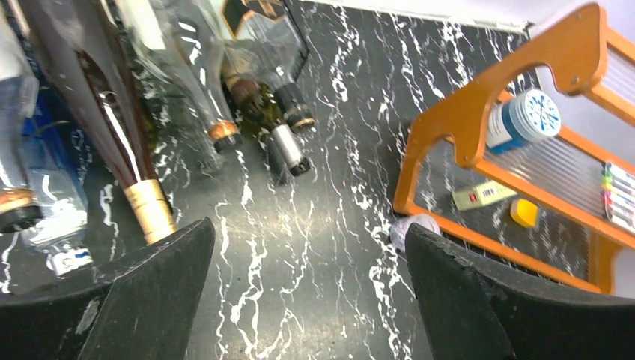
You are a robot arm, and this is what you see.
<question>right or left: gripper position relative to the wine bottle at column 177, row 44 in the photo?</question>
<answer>right</answer>
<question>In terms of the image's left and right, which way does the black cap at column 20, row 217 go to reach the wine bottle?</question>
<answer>right</answer>
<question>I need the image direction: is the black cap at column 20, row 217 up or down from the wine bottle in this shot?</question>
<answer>down</answer>
